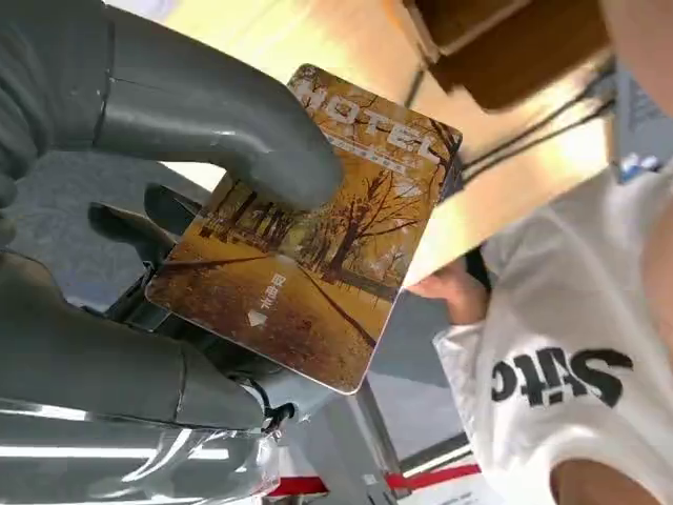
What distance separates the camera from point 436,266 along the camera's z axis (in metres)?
0.63

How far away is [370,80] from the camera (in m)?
0.34

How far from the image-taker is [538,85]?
20.2 cm

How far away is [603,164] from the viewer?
0.54 meters

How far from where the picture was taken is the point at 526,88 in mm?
203

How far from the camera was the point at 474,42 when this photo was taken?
0.21 metres
